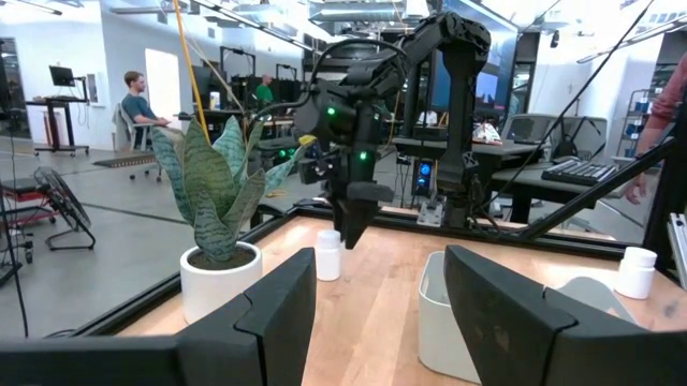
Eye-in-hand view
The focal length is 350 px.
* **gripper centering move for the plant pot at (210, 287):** 16.0 cm to the left, then 16.9 cm down
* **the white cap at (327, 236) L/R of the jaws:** left
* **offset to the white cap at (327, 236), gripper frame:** 4.0 cm to the left, then 18.6 cm down, then 38.8 cm forward
